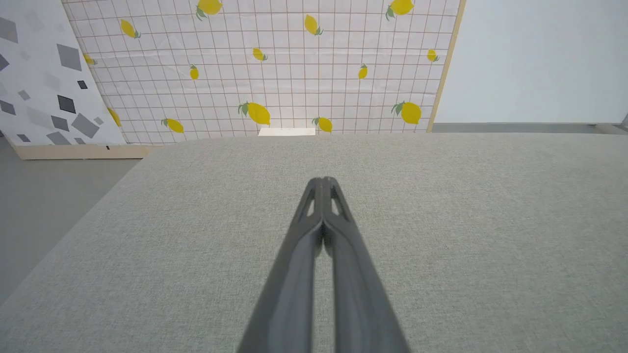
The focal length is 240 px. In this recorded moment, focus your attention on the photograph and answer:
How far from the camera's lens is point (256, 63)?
768mm

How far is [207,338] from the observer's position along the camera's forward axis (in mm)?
171

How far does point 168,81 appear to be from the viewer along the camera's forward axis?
0.797 m

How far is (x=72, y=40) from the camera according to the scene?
2.331 ft

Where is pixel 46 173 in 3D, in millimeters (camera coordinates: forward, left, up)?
(903, 1036, -22)

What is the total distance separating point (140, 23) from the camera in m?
0.696

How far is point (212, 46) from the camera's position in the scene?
0.737 meters

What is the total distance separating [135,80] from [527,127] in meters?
1.601

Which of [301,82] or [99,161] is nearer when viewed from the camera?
[301,82]

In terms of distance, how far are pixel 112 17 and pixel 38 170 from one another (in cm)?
72.0

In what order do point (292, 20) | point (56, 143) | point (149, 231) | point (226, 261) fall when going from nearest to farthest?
point (226, 261)
point (149, 231)
point (292, 20)
point (56, 143)

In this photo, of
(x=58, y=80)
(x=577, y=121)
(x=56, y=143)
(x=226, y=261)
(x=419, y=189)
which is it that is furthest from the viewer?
(x=577, y=121)

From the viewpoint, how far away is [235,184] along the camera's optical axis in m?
0.309

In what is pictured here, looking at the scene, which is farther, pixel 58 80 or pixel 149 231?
pixel 58 80

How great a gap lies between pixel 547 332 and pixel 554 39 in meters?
1.192

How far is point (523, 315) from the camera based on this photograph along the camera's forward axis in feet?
0.576

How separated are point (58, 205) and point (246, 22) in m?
0.847

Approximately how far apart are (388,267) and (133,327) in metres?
0.207

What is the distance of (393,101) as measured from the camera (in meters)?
0.836

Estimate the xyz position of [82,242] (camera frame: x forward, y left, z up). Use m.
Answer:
(0.251, 0.246, -0.080)

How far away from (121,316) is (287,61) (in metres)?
0.742

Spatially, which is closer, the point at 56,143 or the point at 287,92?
the point at 287,92

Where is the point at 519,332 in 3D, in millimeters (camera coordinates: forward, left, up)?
(167, -151, -120)
